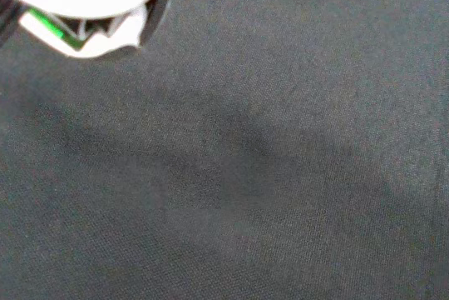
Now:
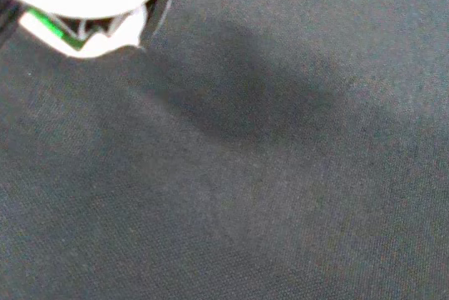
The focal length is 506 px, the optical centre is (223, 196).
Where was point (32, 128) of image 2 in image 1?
[0, 138]
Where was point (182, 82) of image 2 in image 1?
[137, 95]
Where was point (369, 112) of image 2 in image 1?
[308, 119]
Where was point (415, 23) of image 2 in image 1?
[354, 38]
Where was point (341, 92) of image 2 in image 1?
[283, 102]
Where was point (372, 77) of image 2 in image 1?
[312, 88]
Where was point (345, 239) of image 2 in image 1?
[281, 232]
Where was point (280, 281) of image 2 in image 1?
[220, 269]
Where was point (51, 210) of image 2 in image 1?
[15, 209]
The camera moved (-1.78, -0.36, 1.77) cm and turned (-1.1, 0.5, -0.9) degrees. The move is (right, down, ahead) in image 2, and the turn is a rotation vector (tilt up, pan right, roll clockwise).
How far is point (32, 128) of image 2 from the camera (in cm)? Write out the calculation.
Same point in image 1: (0, 138)
Lens distortion: small
With the camera's turn undone = (0, 138) rotated by (1.1, -0.5, 0.9) degrees = (-5, 124)
Disparity in x = -5 - 32 = -37 px
Pixels from centre = -5 - 223 = -228 px
Depth = (focal length * move right - pixels from centre * move ahead) / disparity = (506 * (-1.78) - (-228) * 1.77) / (-37) = (-900.68 - (-403.56)) / (-37) = -497.12 / (-37) = 13.4 cm
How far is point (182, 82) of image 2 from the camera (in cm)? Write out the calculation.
Same point in image 1: (137, 95)
Lens distortion: small
With the camera's turn undone = (137, 95) rotated by (1.1, -0.5, 0.9) degrees = (134, 83)
Disparity in x = 134 - 182 = -48 px
Pixels from centre = 134 - 223 = -89 px
Depth = (focal length * move right - pixels from centre * move ahead) / disparity = (506 * (-1.78) - (-89) * 1.77) / (-48) = (-900.68 - (-157.53)) / (-48) = -743.15 / (-48) = 15.5 cm
